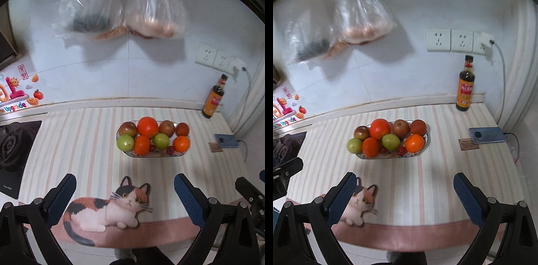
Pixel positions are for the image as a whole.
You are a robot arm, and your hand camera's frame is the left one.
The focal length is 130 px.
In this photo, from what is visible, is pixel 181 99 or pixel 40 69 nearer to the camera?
pixel 40 69

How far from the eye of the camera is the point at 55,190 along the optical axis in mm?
75

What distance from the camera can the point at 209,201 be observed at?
66 millimetres

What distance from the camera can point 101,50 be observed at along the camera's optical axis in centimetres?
36.2

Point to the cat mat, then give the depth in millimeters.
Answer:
[107, 208], 313 millimeters

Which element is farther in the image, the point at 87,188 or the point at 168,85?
the point at 168,85

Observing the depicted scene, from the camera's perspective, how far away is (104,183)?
359 millimetres

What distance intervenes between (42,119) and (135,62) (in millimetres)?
521

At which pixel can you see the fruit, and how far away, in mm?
(161, 141), 397 mm

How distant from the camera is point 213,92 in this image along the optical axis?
18.33 inches

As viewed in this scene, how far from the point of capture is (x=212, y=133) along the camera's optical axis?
1.658 ft

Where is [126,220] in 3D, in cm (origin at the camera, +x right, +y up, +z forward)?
(-1.4, -25.1, 29.4)

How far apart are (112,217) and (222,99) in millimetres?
749

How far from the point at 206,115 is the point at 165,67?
1.063 feet

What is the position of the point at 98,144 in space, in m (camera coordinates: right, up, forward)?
(-0.124, -0.044, 0.446)

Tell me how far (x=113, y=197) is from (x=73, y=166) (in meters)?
0.175

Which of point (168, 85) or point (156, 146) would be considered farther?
point (168, 85)

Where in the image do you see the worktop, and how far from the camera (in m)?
(82,146), 0.436 m

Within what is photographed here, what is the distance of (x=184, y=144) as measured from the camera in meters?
0.393

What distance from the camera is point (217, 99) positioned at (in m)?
0.461
